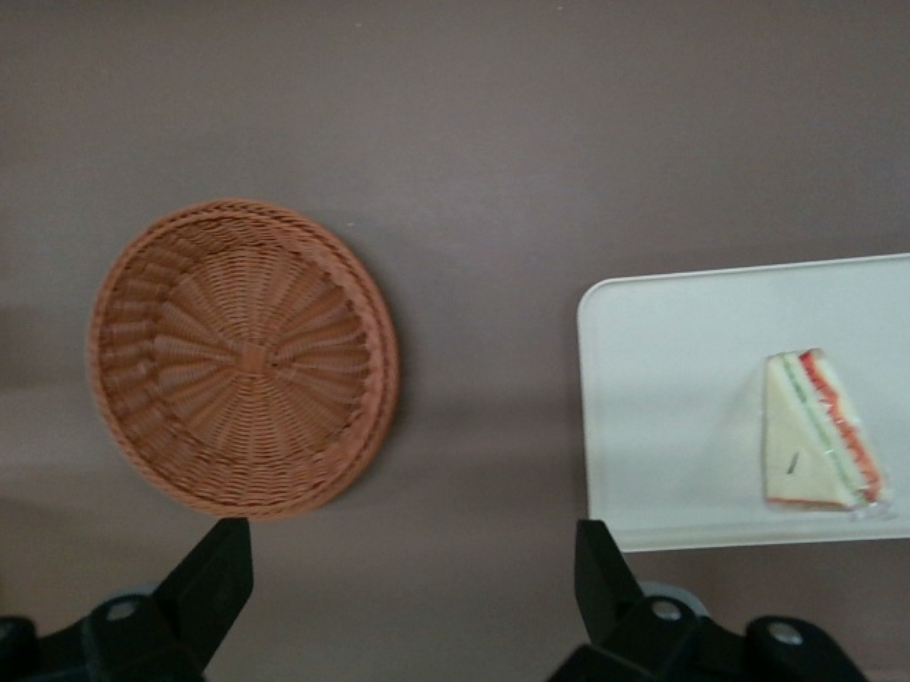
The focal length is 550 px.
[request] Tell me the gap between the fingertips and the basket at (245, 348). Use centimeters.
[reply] Approximately 42 cm.
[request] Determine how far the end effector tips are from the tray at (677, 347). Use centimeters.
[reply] Approximately 42 cm.
